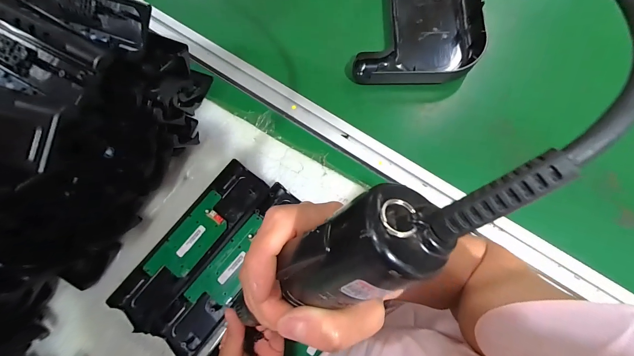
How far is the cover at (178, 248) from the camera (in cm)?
39.7
